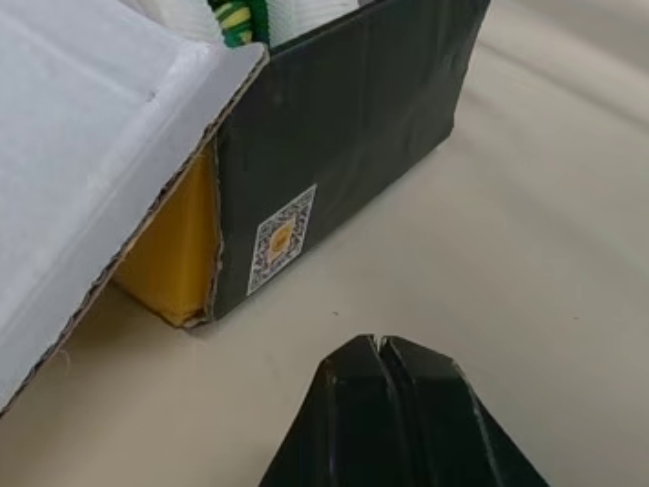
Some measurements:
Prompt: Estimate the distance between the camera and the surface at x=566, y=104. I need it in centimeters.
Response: 30.3 centimeters

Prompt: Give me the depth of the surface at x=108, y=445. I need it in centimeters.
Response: 15.0 centimeters

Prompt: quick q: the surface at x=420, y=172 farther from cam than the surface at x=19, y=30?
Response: Yes

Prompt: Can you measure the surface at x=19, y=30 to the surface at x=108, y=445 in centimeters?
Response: 8.3 centimeters

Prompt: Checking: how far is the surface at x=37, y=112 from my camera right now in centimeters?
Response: 11.1 centimeters

